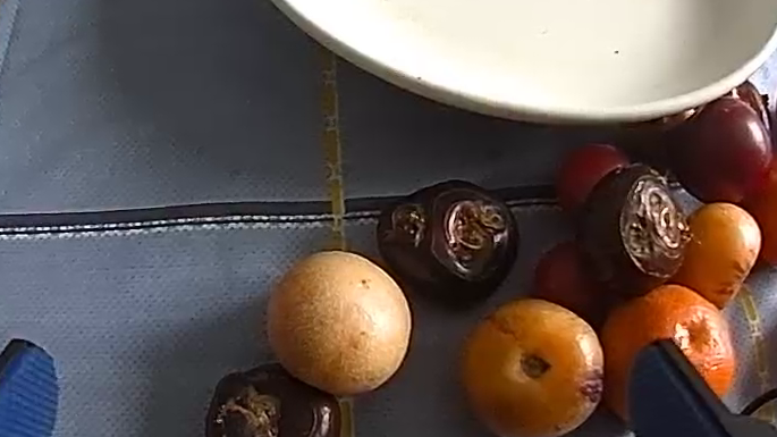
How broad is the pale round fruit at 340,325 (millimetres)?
44 millimetres.
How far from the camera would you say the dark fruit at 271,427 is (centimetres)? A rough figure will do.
20 centimetres.
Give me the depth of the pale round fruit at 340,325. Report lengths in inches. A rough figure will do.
8 inches.
